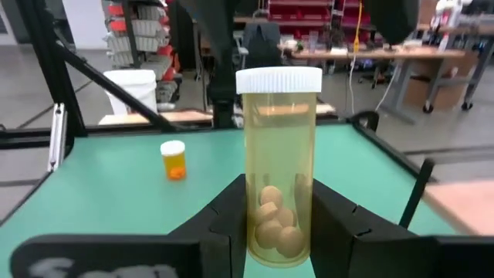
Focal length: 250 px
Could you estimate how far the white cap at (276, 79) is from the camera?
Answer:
6.8 centimetres
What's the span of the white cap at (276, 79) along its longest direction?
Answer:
2.5 centimetres
